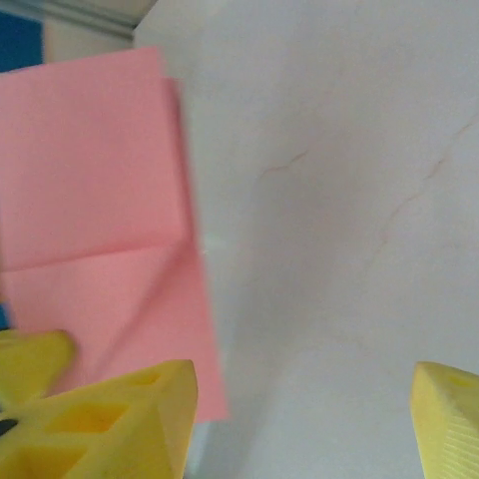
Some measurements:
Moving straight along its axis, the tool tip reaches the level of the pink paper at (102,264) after 9.6 cm.
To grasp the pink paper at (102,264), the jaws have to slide left.
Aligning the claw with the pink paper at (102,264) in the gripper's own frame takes 9.9 cm left and 2.5 cm down.
